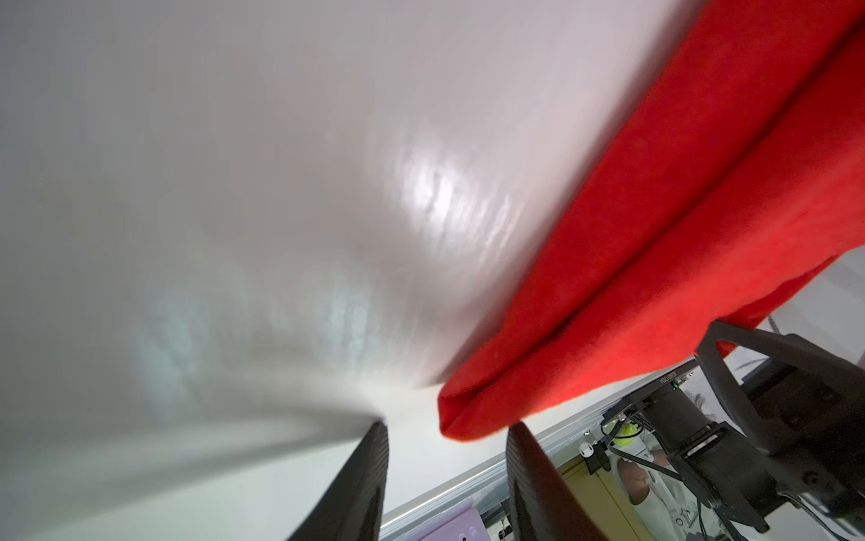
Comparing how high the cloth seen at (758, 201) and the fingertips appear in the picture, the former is higher.
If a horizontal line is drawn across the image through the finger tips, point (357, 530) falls below it.
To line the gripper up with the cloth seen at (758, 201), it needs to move 59 millimetres to the right.
